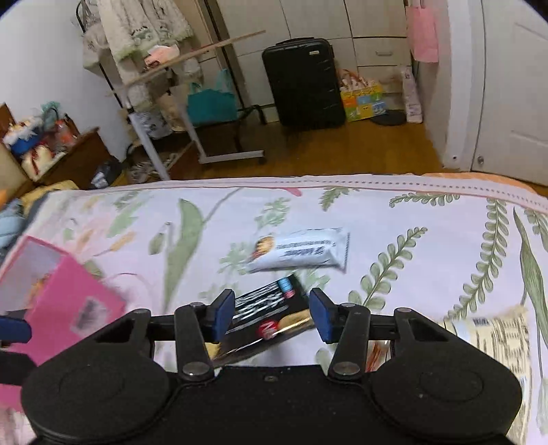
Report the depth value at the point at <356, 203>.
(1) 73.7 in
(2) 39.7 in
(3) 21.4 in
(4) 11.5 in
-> 4
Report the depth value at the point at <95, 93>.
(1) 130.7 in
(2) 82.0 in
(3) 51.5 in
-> 3
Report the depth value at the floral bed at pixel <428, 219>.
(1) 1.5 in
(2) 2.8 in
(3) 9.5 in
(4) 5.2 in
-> 3
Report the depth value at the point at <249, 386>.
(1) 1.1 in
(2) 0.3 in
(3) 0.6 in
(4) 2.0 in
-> 4
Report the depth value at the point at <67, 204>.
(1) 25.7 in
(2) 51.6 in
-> 1
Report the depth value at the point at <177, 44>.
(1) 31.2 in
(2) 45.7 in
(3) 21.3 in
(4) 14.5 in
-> 2
